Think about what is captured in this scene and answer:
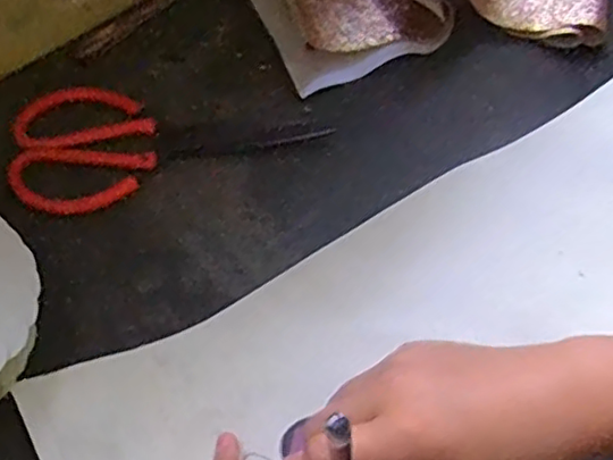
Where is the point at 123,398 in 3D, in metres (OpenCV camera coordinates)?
(-0.099, 0.091, 0.359)

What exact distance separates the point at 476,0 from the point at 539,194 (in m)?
0.15

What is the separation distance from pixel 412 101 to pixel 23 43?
0.28 meters

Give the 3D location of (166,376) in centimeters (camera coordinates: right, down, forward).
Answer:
(-7.7, 8.0, 36.7)

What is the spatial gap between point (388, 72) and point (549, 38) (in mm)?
112

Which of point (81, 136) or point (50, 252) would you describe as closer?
point (50, 252)

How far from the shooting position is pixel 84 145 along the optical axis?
0.45m

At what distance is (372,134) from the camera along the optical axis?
474 millimetres

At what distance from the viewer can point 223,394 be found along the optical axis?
36.9cm

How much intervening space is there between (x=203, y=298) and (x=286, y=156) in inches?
4.56

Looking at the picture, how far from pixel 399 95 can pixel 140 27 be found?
0.20 meters

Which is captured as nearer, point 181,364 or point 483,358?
point 483,358

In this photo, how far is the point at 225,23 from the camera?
51.4 centimetres

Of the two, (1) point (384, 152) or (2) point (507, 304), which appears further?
(1) point (384, 152)

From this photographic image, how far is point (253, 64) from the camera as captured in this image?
49.5 cm

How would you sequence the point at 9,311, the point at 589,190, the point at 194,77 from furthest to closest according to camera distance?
the point at 194,77 → the point at 589,190 → the point at 9,311

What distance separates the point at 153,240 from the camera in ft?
1.38

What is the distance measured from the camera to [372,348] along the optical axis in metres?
0.38

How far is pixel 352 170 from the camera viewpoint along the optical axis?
1.508 feet

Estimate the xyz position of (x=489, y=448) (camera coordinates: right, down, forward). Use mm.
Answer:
(73, 88, 283)

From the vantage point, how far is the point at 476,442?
0.28 meters

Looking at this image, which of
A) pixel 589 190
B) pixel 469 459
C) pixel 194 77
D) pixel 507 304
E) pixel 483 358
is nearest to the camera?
pixel 469 459

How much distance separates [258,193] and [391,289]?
0.349 ft
